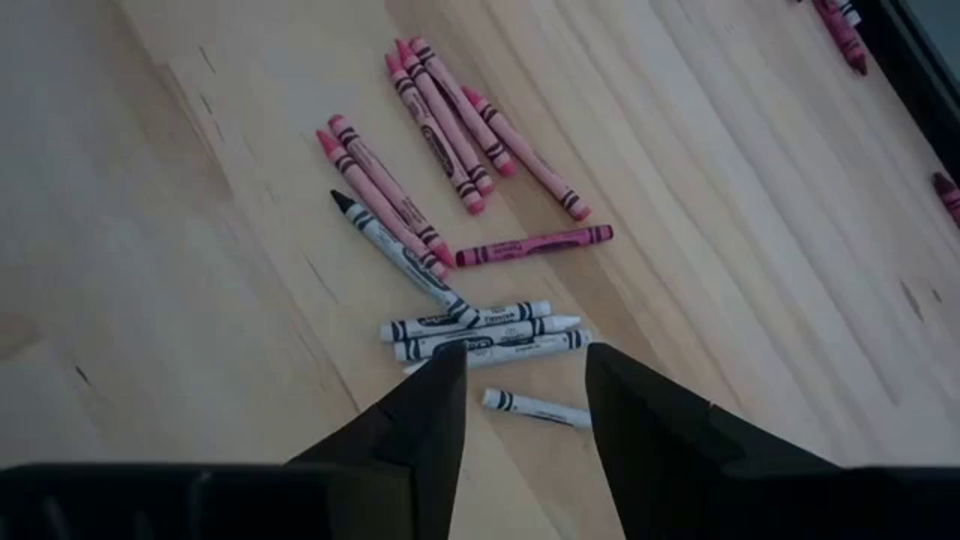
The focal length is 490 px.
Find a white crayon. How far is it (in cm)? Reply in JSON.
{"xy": [488, 336], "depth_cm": 22.9}
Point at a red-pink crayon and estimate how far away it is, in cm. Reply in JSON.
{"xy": [572, 203], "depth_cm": 24.9}
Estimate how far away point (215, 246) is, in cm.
21.7
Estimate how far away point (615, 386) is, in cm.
8.5
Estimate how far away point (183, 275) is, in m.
0.212
